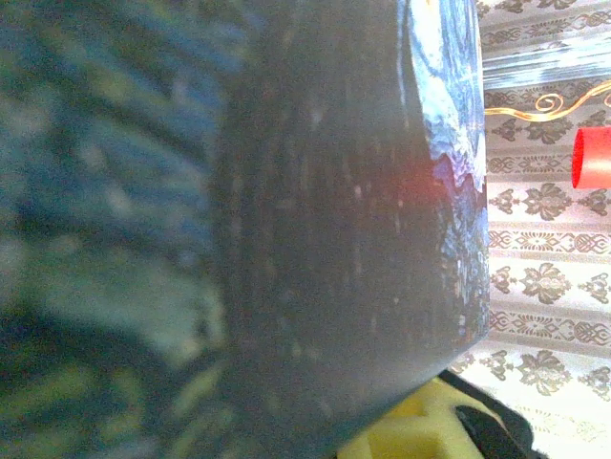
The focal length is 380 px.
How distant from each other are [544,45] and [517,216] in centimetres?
31.6

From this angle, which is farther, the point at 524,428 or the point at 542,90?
the point at 542,90

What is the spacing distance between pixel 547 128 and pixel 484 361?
1.413ft

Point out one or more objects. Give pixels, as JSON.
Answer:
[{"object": "blurred tin", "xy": [334, 239]}]

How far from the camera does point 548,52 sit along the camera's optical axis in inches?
26.48

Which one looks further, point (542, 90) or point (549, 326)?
point (542, 90)

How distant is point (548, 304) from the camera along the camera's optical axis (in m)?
0.581

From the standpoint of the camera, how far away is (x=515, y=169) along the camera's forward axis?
677 millimetres

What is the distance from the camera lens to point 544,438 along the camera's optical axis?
0.528 meters

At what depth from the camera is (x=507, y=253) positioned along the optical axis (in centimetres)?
63.2

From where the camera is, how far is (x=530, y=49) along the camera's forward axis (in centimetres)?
68.0

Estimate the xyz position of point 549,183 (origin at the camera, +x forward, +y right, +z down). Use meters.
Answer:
(0.645, 0.429, -0.081)

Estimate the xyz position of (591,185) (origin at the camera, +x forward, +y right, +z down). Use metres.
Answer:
(0.487, 0.379, -0.058)

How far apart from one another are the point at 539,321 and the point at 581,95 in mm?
397

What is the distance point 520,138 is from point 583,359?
388 millimetres

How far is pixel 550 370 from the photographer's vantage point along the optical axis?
553 millimetres

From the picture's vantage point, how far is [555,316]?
573 millimetres
